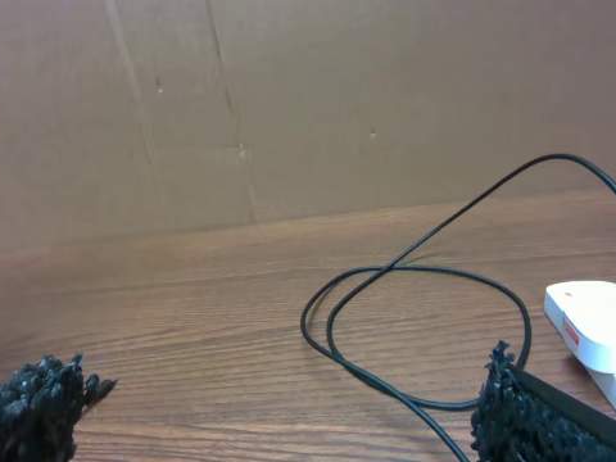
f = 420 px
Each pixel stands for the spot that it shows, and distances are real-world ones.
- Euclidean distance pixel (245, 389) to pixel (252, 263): 8 inches
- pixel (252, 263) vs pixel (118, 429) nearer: Pixel (118, 429)
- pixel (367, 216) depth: 24 inches
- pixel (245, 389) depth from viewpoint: 14 inches
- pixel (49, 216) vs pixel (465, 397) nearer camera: Pixel (465, 397)
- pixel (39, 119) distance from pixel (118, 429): 21 inches
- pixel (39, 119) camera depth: 25 inches
